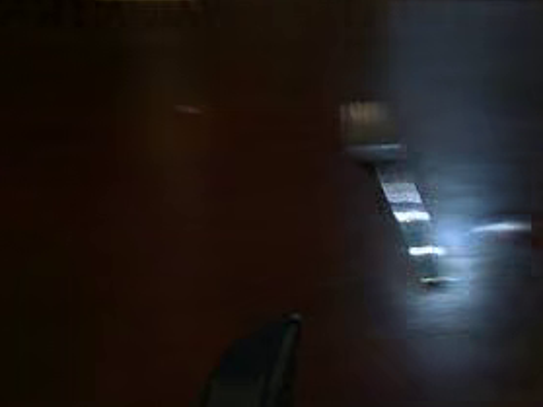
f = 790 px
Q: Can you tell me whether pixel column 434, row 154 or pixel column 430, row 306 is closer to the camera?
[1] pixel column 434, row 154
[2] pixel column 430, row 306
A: [2]
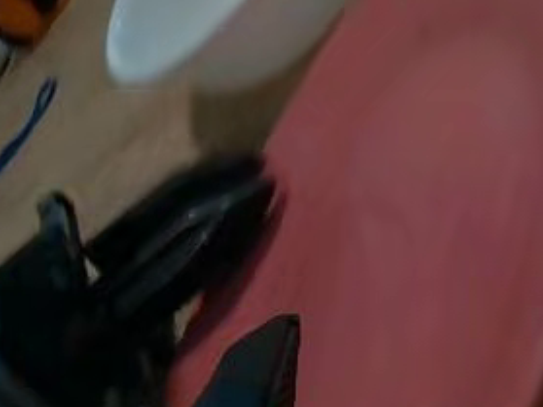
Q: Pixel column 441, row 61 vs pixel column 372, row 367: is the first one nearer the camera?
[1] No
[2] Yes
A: [1]
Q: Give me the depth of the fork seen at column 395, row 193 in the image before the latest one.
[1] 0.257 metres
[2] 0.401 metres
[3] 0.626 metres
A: [2]
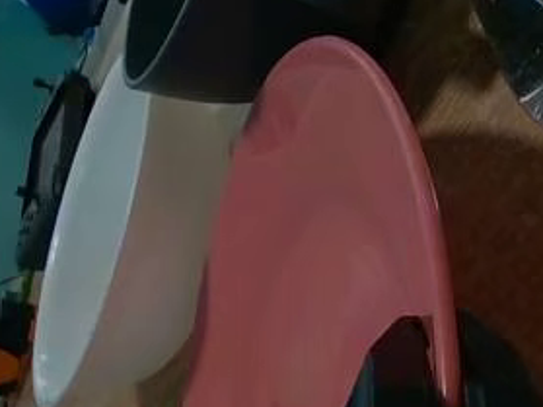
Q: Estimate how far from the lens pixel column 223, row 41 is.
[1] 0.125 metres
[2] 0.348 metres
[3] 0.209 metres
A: [3]
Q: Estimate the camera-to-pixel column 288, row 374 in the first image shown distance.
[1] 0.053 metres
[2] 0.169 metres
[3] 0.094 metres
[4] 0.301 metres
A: [3]
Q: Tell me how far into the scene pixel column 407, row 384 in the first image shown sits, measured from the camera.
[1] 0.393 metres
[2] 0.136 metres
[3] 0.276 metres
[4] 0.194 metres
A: [3]
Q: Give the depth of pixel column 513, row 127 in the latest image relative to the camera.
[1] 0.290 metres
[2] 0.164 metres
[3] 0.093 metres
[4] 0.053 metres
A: [2]
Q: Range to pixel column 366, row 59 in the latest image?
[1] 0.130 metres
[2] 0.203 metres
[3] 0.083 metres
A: [1]
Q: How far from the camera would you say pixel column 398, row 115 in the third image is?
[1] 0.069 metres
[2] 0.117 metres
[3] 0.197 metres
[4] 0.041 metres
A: [2]
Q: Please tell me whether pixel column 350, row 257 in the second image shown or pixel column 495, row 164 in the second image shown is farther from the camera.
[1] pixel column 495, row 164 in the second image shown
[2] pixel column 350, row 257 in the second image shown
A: [2]
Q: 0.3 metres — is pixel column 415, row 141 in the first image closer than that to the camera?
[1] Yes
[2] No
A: [2]
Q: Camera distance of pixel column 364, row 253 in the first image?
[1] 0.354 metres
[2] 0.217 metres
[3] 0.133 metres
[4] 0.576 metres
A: [1]
